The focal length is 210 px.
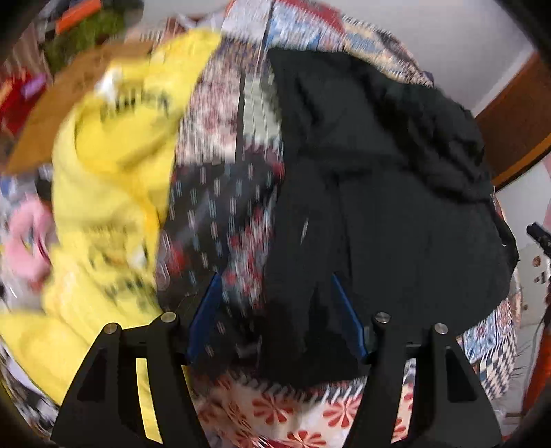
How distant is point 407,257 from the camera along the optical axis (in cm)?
15.1

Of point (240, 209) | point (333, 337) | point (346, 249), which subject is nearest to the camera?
point (333, 337)

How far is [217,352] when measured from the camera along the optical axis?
0.487ft

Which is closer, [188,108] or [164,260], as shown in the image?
[164,260]

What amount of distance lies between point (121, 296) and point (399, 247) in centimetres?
23.4

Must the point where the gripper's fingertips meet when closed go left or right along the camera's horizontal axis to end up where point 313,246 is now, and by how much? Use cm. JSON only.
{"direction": "right", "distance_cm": 3.1}

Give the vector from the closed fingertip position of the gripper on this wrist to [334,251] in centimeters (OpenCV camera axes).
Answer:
(4.8, -1.3, 3.6)

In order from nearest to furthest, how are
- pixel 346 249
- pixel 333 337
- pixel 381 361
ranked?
pixel 381 361 → pixel 333 337 → pixel 346 249

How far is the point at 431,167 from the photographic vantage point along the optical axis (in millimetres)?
177

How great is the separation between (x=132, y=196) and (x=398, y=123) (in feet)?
0.943

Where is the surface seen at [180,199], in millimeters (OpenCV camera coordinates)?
(-86, -22, 174)

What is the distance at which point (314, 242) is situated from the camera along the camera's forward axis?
170 millimetres

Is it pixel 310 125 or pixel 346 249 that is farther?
pixel 310 125

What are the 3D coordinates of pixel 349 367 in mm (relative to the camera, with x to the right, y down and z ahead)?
(59, 116, 134)

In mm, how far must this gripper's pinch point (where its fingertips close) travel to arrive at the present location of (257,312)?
73

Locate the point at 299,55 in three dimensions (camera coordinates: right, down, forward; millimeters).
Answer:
(35, -249, 237)

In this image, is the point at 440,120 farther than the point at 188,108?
No

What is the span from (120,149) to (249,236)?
0.536ft

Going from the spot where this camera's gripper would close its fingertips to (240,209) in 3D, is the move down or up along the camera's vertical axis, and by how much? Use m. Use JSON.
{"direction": "up", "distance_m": 0.048}

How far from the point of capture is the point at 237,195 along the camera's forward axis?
0.617ft

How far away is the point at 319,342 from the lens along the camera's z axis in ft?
0.476

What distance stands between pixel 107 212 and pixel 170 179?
0.074 meters

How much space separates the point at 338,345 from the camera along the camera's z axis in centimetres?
14.2

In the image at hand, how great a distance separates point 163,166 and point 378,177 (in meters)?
0.208

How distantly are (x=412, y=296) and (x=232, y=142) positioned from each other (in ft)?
0.739

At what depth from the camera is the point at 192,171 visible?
18.5 centimetres

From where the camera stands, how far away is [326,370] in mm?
136
